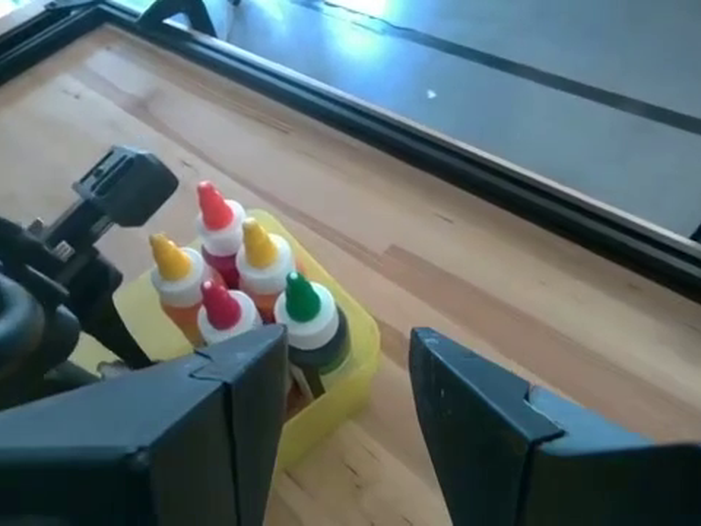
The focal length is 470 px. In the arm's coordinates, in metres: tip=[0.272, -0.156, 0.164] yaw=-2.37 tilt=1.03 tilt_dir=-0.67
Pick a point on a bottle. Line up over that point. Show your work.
Bottle: pixel (308, 311)
Where the gripper would land: (401, 503)
Gap right in the image ≈ -0.028 m
Gap up in the image ≈ 0.061 m
Image right, in the arm's axes = (cos(yaw), sin(yaw)) = (cos(-2.37), sin(-2.37)) = (-0.717, -0.697)
Image up, in the arm's axes = (-sin(yaw), cos(yaw)) = (0.697, -0.717)
Move = gap right * image right + gap up * image up = -0.028 * (-0.717, -0.697) + 0.061 * (0.697, -0.717) = (0.063, -0.024) m
Goal = tip + move = (0.272, -0.156) + (0.063, -0.024) = (0.335, -0.180) m
Distance to move = sqrt(0.063^2 + (-0.024)^2) = 0.067 m
Lined up before the move (within 0.02 m)? 0.067 >= 0.02, so no
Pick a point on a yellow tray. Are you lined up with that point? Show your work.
Yellow tray: pixel (311, 424)
Where the gripper would land: (401, 503)
Gap right in the image ≈ -0.041 m
Gap up in the image ≈ 0.033 m
Image right, in the arm's axes = (cos(yaw), sin(yaw)) = (cos(-2.37), sin(-2.37)) = (-0.717, -0.697)
Image up, in the arm's axes = (-sin(yaw), cos(yaw)) = (0.697, -0.717)
Move = gap right * image right + gap up * image up = -0.041 * (-0.717, -0.697) + 0.033 * (0.697, -0.717) = (0.052, 0.005) m
Goal = tip + move = (0.272, -0.156) + (0.052, 0.005) = (0.324, -0.151) m
Distance to move = sqrt(0.052^2 + 0.005^2) = 0.052 m
Lined up (within 0.02 m)? 0.052 >= 0.02, so no
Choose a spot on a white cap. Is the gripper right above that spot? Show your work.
White cap: pixel (221, 241)
Where the gripper would land: (401, 503)
Gap right in the image ≈ -0.072 m
Gap up in the image ≈ 0.104 m
Image right, in the arm's axes = (cos(yaw), sin(yaw)) = (cos(-2.37), sin(-2.37)) = (-0.717, -0.697)
Image up, in the arm's axes = (-sin(yaw), cos(yaw)) = (0.697, -0.717)
Move = gap right * image right + gap up * image up = -0.072 * (-0.717, -0.697) + 0.104 * (0.697, -0.717) = (0.124, -0.024) m
Goal = tip + move = (0.272, -0.156) + (0.124, -0.024) = (0.396, -0.180) m
Distance to move = sqrt(0.124^2 + (-0.024)^2) = 0.126 m
Lined up (within 0.02 m)? 0.126 >= 0.02, so no
